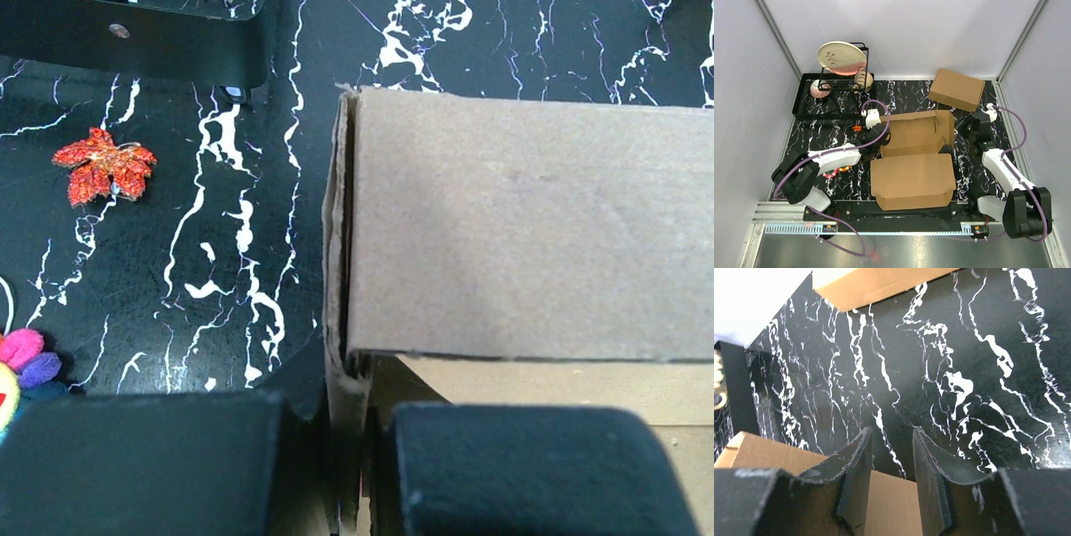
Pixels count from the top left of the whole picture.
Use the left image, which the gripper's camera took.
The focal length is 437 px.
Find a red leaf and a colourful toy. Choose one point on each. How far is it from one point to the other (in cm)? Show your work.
Red leaf: at (106, 165), depth ≈ 21.8 cm
Colourful toy: at (22, 357), depth ≈ 19.5 cm
Gap in the image plane ≈ 9.6 cm
Depth gap = 21.8 - 19.5 = 2.3 cm
Distance = √(gap in the image plane² + depth gap²) = √(9.6² + 2.3²) = 9.9 cm
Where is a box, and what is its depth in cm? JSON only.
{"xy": [513, 223], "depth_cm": 8.3}
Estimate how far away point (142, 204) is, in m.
0.23
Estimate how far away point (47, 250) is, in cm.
21.5
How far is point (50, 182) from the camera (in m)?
0.22
